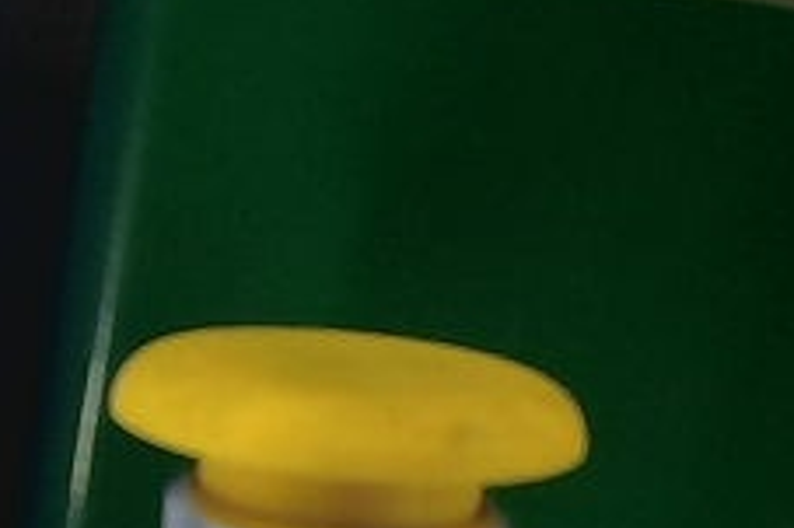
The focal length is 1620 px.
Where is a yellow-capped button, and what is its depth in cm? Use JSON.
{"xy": [316, 431], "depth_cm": 12.6}
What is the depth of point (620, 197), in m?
0.29
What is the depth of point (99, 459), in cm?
28.6
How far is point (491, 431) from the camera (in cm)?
12.7
